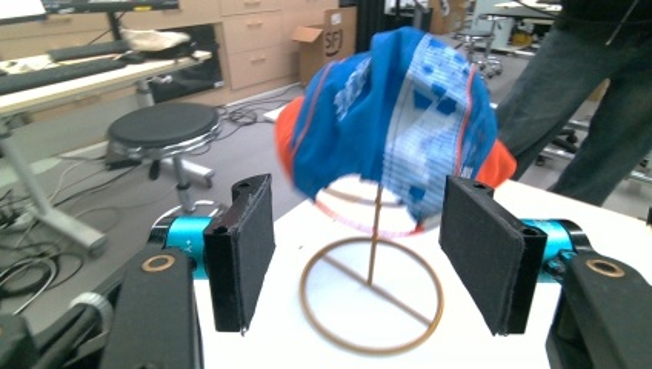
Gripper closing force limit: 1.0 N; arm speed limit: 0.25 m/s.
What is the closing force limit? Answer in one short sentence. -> The closing force limit is 1.0 N.
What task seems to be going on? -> Handling a cap on a stand
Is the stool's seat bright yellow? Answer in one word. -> No
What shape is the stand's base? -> A round ring
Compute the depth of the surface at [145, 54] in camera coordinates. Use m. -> Measured from the camera, the surface at [145, 54] is 1.31 m away.
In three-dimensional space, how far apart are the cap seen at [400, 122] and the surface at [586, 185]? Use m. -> The actual distance between the cap seen at [400, 122] and the surface at [586, 185] is close to 1.27 m.
